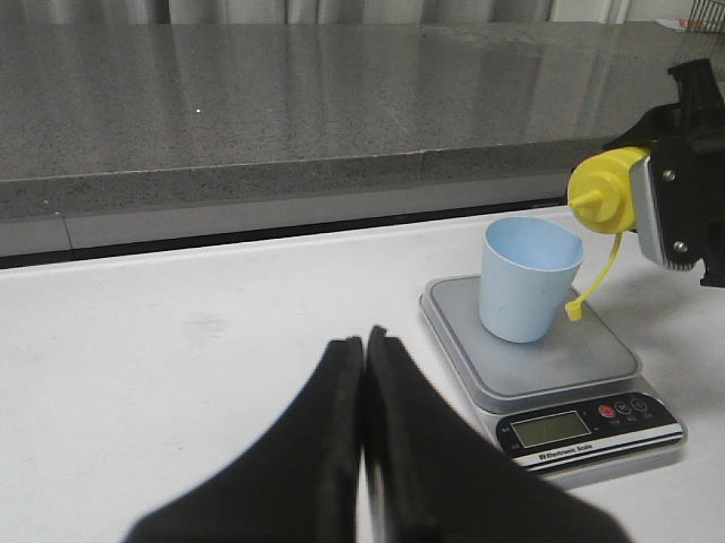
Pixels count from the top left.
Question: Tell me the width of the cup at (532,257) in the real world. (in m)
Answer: Maybe 0.064 meters.

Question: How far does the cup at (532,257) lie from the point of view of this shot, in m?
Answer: About 0.456 meters from the camera.

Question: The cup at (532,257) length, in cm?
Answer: 10.0 centimeters end to end.

